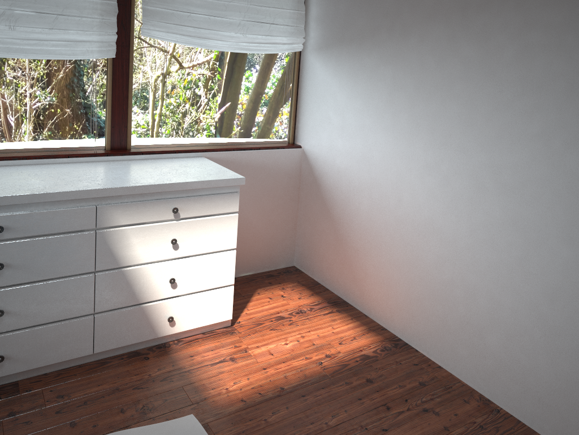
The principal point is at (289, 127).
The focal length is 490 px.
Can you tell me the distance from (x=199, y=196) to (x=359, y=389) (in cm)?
122

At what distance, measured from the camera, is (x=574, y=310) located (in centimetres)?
202

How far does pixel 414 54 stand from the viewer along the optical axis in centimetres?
273

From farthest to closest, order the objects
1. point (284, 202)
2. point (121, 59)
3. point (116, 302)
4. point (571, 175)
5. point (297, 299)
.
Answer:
1. point (284, 202)
2. point (297, 299)
3. point (121, 59)
4. point (116, 302)
5. point (571, 175)

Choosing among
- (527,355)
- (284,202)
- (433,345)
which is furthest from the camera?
(284,202)

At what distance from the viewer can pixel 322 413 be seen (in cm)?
218

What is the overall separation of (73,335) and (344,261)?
5.46 ft

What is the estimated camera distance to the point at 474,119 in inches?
94.8

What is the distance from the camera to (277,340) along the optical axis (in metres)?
2.73

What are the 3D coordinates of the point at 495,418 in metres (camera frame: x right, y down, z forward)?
(0.93, 1.31, 2.23)

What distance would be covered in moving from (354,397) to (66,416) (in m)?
1.26

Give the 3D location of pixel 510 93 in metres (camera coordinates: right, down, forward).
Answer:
(1.01, -0.15, 2.25)

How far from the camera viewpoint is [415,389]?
2388 millimetres

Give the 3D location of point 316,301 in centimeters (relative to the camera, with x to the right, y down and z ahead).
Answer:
(18, 113, 322)

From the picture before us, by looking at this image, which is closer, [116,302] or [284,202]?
[116,302]

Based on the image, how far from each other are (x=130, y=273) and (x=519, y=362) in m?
1.86

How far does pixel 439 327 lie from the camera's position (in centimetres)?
260

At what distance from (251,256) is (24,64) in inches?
75.4

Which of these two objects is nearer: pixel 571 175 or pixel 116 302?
pixel 571 175

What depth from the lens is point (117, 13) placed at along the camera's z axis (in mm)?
2902

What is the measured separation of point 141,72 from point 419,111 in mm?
1672

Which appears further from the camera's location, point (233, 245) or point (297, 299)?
point (297, 299)

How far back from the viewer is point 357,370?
251 cm
